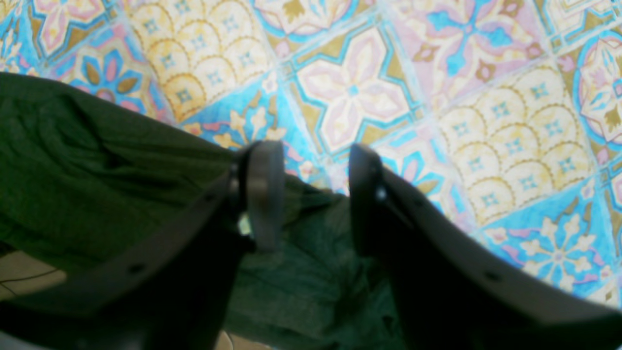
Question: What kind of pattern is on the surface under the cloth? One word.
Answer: Floral

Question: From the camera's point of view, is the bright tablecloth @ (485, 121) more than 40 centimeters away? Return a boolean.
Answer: False

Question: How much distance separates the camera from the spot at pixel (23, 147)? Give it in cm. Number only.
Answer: 18.8

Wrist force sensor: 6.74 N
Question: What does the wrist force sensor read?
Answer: 6.74 N

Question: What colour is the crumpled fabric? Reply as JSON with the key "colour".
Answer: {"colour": "dark green"}

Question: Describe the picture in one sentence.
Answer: A dark green piece of fabric lies crumpled on a colourful patterned surface, with two dark, blurry gripper fingers in the foreground.

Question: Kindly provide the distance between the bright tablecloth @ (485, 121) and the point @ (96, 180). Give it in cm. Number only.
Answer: 28.1

